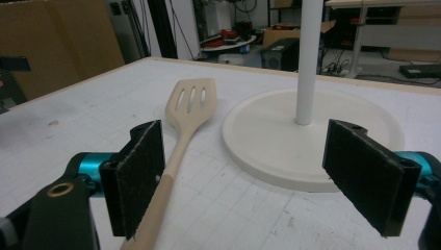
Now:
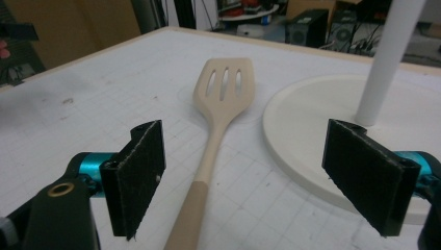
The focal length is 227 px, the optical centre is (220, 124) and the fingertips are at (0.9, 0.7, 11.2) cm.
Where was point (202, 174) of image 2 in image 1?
[170, 171]
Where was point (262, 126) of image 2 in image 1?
[222, 132]
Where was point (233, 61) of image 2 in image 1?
[199, 81]
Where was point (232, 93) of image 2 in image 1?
[197, 106]
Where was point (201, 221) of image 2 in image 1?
[165, 204]
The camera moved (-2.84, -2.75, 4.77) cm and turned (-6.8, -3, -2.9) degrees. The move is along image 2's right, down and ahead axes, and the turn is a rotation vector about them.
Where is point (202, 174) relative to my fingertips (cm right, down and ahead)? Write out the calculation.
In image 1: (170, 171)
Lens distortion: small
With the camera's turn undone = (170, 171) rotated by (6.8, 3, 2.9) degrees = (181, 141)
Parallax in y = 141 − 174 = -33 px
Pixels from centre = 141 − 124 = 17 px
Depth = (focal length × move down − pixels from centre × move ahead) / parallax = (227 × (-2.75) − 17 × 4.77) / (-33) = (-624.25 − 81.09) / (-33) = -705.34 / (-33) = 21.4 cm
Right of the camera = (x − centre x) × depth / focal length = (202 − 220) × 21.4 / 227 = -1.7 cm
Down from the camera = (y − centre y) × depth / focal length = (174 − 124) × 21.4 / 227 = 4.7 cm
Offset = (right, down, depth) − fingertips = (-1.7, 4.7, 21.4) − (0.9, 0.7, 11.2) = (-2.6, 4.0, 10.2) cm
Between the fingers? no
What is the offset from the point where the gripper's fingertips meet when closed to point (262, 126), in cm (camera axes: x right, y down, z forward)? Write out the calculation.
In image 1: (222, 132)
Lens distortion: small
With the camera's turn undone = (222, 132) rotated by (6.8, 3, 2.9) degrees = (234, 105)
Parallax in x = 234 − 262 = -28 px
Pixels from centre = 234 − 220 = 14 px
Depth = (focal length × move right − pixels from centre × move ahead) / parallax = (227 × (-2.84) − 14 × 4.77) / (-28) = (-644.68 − 66.78) / (-28) = -711.46 / (-28) = 25.4 cm
Right of the camera = (x − centre x) × depth / focal length = (262 − 220) × 25.4 / 227 = 4.7 cm
Down from the camera = (y − centre y) × depth / focal length = (126 − 124) × 25.4 / 227 = 0.2 cm
Offset = (right, down, depth) − fingertips = (4.7, 0.2, 25.4) − (0.9, 0.7, 11.2) = (3.8, -0.5, 14.2) cm
Between the fingers? no
